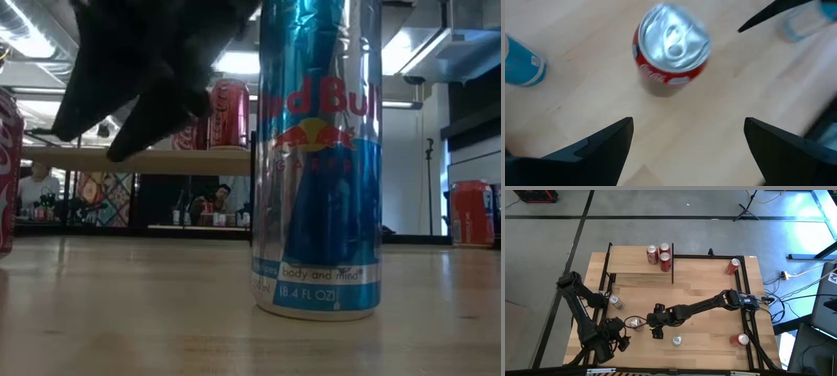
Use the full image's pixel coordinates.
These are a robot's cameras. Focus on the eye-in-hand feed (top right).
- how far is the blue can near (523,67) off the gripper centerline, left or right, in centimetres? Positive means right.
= -17.8
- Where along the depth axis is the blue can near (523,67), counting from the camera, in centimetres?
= 18.7
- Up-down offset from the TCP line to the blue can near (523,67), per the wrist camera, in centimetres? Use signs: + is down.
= -2.1
